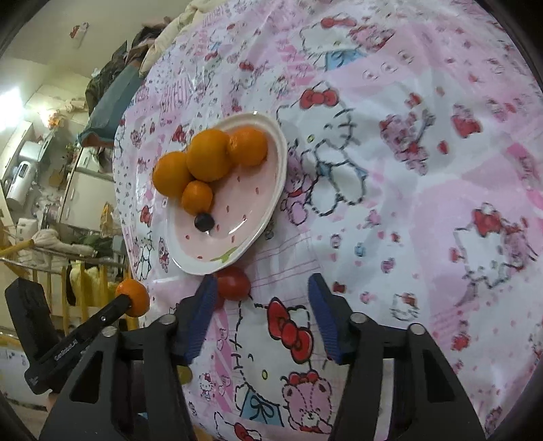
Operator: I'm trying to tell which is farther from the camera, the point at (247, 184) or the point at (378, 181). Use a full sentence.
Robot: Comparing how far the point at (247, 184) and the point at (378, 181) are from the camera, the farther is the point at (247, 184).
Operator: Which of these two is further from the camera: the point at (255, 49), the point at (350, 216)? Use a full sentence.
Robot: Comparing the point at (255, 49) with the point at (350, 216), the object at greater depth is the point at (255, 49).
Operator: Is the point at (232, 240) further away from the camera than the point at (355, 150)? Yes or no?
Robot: yes
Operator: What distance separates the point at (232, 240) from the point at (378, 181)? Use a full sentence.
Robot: A string stretched from the point at (232, 240) to the point at (378, 181) would measure 14.9 cm.
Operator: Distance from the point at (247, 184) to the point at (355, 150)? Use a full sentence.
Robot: The vector from the point at (355, 150) to the point at (247, 184) has a length of 12.3 cm.
